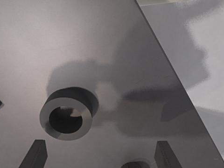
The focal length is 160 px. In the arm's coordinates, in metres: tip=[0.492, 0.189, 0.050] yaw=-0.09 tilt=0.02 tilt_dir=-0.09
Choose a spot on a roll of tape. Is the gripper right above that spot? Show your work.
Roll of tape: at (62, 126)
Going straight down, the gripper lands at: (100, 124)
Gap right in the image ≈ -0.040 m
Gap up in the image ≈ 0.004 m
Image right, in the arm's axes = (cos(yaw), sin(yaw)) = (cos(-0.09), sin(-0.09)) = (0.996, -0.090)
Image up, in the arm's axes = (-sin(yaw), cos(yaw)) = (0.090, 0.996)
Move = gap right × image right + gap up × image up = -0.040 × (0.996, -0.090) + 0.004 × (0.090, 0.996) = (-0.039, 0.008) m
New position = tip + move = (0.492, 0.189) + (-0.039, 0.008) = (0.453, 0.197) m
Distance to move = √((-0.039)² + 0.008²) = 0.040 m
Lined up (within 0.02 m)? 0.040 ≥ 0.02, so no
